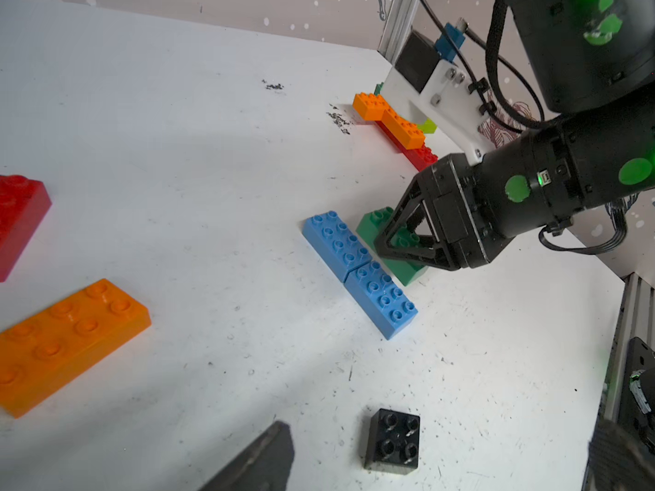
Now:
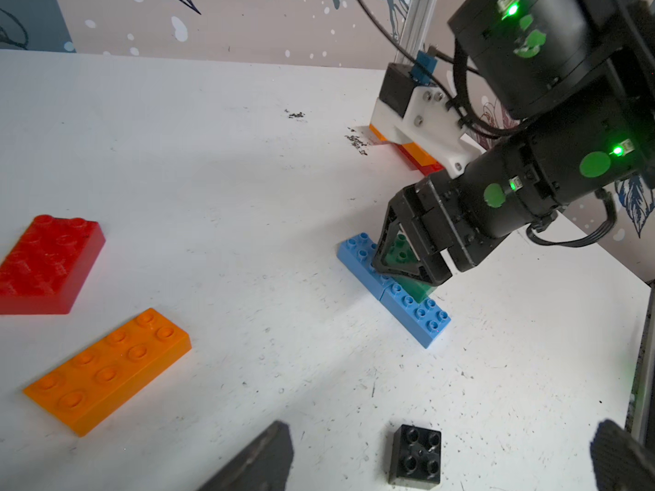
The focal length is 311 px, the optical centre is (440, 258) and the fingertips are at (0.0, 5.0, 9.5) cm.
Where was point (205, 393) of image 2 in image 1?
[165, 372]
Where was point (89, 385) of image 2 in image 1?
[28, 360]
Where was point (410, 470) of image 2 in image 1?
[387, 455]
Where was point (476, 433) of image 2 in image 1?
[455, 418]
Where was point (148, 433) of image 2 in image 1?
[98, 414]
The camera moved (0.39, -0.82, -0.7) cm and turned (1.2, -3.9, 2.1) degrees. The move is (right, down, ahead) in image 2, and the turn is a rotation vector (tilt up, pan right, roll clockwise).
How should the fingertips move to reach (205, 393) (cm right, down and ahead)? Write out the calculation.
Same point in image 1: (165, 372)
Lens distortion: small, but non-square pixels can throw off triangulation
Depth by eye ~ 20.6 cm
Right of the camera ~ -15.6 cm
Down from the camera ~ 8.4 cm
From the fingertips = (right, down, depth) - fingertips = (-15.6, 8.4, 20.6) - (0.0, 5.0, 9.5) = (-15.6, 3.4, 11.1) cm
Between the fingers? no
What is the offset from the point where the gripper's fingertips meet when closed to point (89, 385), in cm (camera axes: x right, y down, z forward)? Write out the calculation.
Same point in image 1: (28, 360)
Lens distortion: small, but non-square pixels can throw off triangulation
Depth by eye ~ 17.1 cm
Right of the camera ~ -19.4 cm
Down from the camera ~ 6.6 cm
From the fingertips = (right, down, depth) - fingertips = (-19.4, 6.6, 17.1) - (0.0, 5.0, 9.5) = (-19.4, 1.6, 7.6) cm
Between the fingers? no
